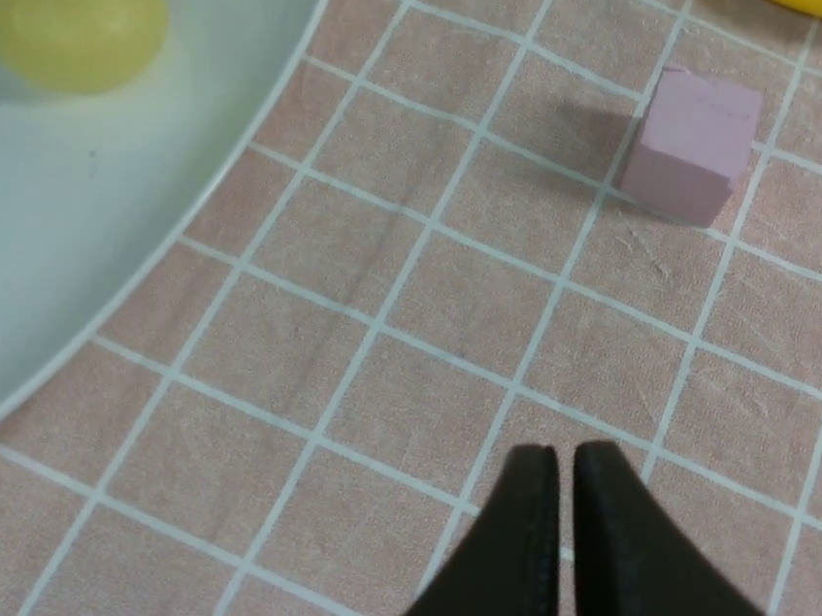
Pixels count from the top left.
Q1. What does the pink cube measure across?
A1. 3.5 cm

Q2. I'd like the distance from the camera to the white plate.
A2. 28.5 cm

